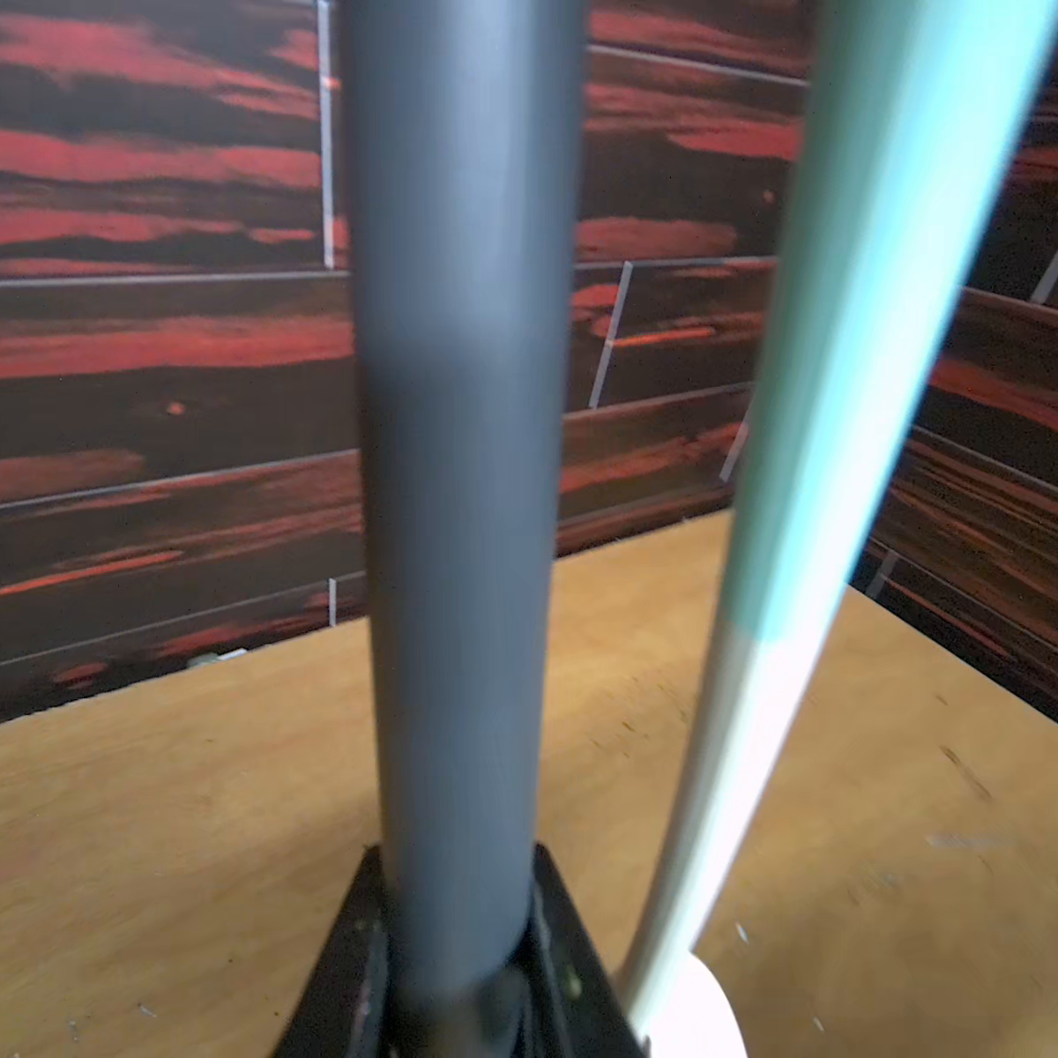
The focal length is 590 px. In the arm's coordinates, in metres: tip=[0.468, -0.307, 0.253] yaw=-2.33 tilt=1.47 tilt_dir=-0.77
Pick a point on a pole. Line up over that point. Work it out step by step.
Pole: pixel (462, 75)
Where the gripper would land: (445, 871)
Offset right in the picture: about -0.007 m, ignoring height (the point only appears right of the landing spot because of the viewpoint)
Offset up in the picture: about -0.008 m, ignoring height (the point only appears above the landing spot because of the viewpoint)
Picture right, in the arm's axes = (cos(yaw), sin(yaw)) = (cos(-2.33), sin(-2.33)) = (-0.688, -0.725)
Picture up, in the arm's axes = (-sin(yaw), cos(yaw)) = (0.725, -0.688)
Move = offset right * picture right + offset up * picture up = -0.007 * (-0.688, -0.725) + (-0.008) * (0.725, -0.688) = (-0.001, 0.011) m
New position = tip + move = (0.468, -0.307) + (-0.001, 0.011) = (0.467, -0.296) m
Distance to move = sqrt((-0.001)^2 + 0.011^2) = 0.011 m
Lined up before moving (within 0.02 m)? 0.011 < 0.02, so yes
